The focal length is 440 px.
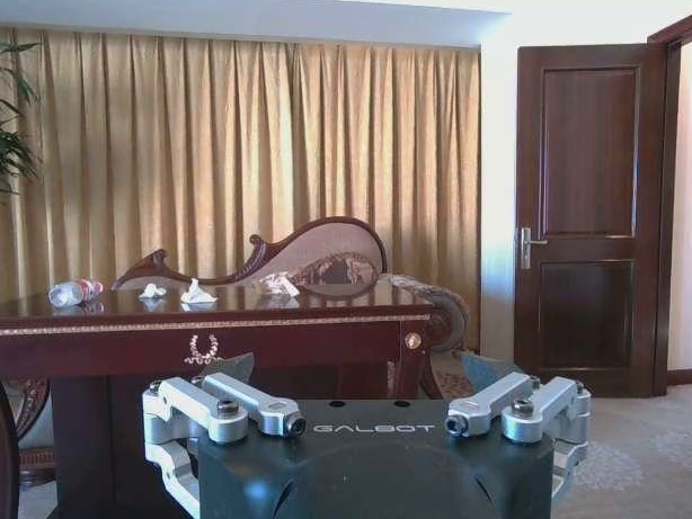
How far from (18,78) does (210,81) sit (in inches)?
44.38

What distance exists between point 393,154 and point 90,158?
2.166m

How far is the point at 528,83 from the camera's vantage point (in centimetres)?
249.2

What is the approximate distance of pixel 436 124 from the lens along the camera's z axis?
3.409 m

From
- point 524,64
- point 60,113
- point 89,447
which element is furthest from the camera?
point 60,113

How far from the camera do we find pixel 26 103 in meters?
2.888

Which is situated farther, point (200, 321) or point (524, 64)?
point (524, 64)

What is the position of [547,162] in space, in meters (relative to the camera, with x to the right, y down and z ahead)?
(1.143, -0.552, 2.514)

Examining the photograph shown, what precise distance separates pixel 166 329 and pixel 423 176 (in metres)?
2.694

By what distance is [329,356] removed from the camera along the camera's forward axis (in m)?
1.139

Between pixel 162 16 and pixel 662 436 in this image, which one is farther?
pixel 162 16

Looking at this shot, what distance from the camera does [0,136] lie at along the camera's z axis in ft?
7.651

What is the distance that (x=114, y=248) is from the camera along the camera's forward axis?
120.51 inches

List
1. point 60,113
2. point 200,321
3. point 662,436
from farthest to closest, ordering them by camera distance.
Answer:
point 60,113 > point 662,436 > point 200,321

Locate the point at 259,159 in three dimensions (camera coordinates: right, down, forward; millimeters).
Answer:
(-621, -724, 3162)

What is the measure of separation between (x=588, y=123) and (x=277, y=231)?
6.809 ft

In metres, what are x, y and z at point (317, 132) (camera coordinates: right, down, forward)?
(-0.213, -0.944, 3.254)

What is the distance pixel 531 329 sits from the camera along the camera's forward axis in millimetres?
2574

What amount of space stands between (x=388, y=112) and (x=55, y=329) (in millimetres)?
2824

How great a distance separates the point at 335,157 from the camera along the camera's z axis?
329.9 cm

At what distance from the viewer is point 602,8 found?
266.4cm

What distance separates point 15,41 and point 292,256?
233.9cm
